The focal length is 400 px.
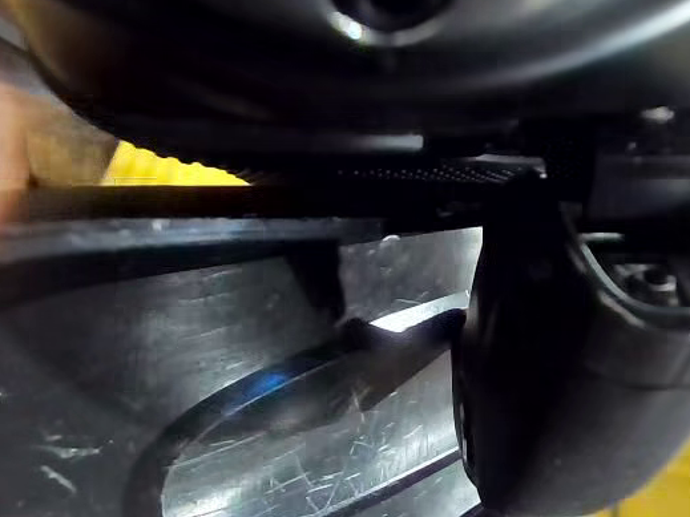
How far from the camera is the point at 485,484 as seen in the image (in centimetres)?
7.5

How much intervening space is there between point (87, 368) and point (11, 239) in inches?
0.86

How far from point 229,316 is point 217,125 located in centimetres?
3.3

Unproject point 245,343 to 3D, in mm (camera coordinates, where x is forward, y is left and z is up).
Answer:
(76, 18, -16)

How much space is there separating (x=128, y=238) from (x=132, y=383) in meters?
0.03

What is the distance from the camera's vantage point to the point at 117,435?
0.233 ft

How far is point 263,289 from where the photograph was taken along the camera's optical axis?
0.07 meters

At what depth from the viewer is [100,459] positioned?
0.07 m

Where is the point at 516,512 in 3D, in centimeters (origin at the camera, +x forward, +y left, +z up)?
(7.3, -3.3, -4.9)

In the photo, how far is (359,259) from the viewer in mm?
79

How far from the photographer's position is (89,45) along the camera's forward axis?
5.2cm

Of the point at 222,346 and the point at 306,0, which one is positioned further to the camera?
the point at 222,346

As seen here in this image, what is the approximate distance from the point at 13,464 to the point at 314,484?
2.42 inches

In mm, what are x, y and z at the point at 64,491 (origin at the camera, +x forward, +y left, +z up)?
(71, 46, -39)

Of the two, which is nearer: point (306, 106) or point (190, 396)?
point (306, 106)

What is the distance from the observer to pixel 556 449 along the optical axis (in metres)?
0.06

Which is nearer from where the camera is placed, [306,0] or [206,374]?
[306,0]

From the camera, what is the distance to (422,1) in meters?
0.04

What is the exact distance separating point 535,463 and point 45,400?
7.8 centimetres

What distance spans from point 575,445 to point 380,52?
62 millimetres

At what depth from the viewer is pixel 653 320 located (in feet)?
0.14
